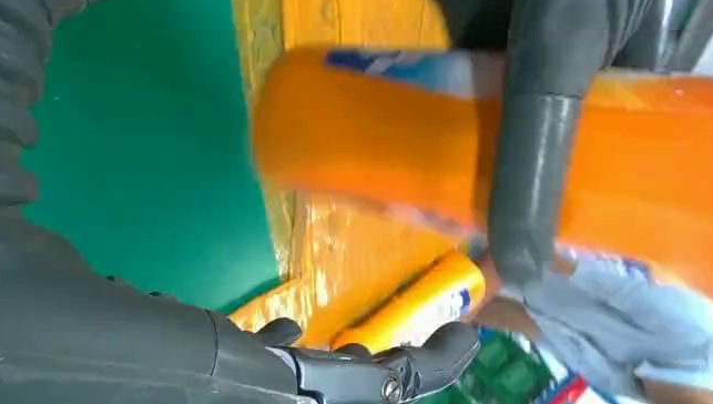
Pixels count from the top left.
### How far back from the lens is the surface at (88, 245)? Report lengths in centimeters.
Approximately 32.0 centimeters

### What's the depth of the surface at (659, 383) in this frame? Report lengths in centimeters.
Approximately 73.3 centimeters

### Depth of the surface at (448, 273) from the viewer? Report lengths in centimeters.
Approximately 61.2 centimeters

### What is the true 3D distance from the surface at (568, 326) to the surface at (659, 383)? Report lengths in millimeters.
Approximately 158 millimeters

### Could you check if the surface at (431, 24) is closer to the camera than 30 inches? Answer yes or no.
Yes

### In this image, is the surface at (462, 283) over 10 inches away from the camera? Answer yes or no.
Yes

